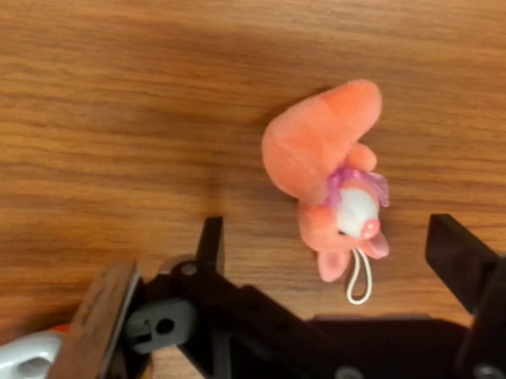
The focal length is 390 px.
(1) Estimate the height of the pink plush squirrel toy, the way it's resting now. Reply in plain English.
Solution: I'd say 2.5 cm.
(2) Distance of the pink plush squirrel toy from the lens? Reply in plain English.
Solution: Roughly 14.2 cm.
